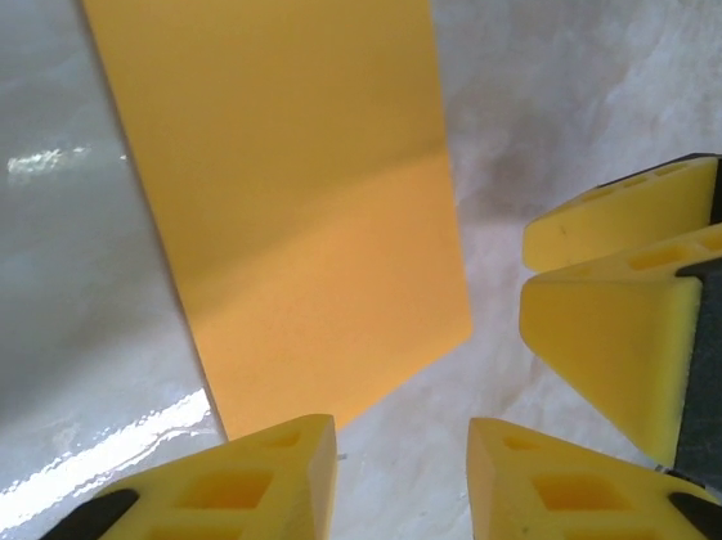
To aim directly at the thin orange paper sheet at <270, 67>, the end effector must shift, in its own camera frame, up.
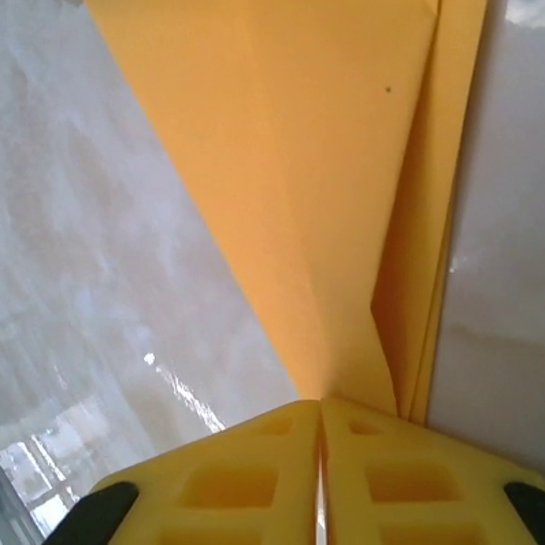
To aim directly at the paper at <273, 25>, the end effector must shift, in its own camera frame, up.
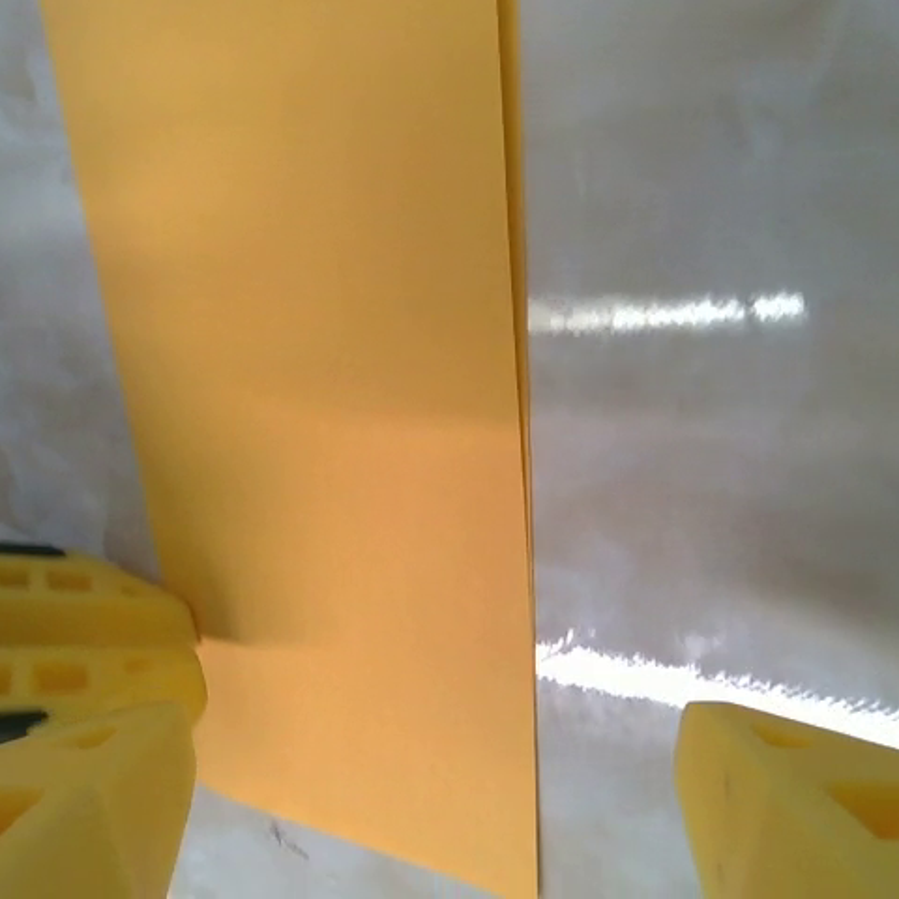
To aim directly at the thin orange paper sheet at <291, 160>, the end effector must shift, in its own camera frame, up.
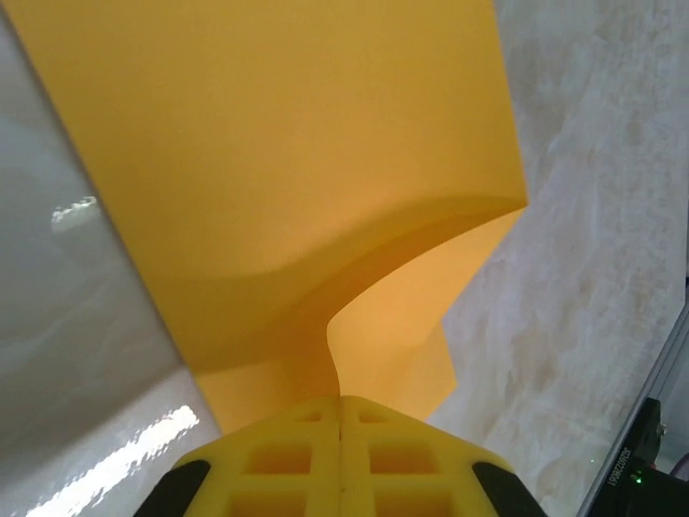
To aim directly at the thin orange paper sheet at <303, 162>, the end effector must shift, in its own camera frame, up.
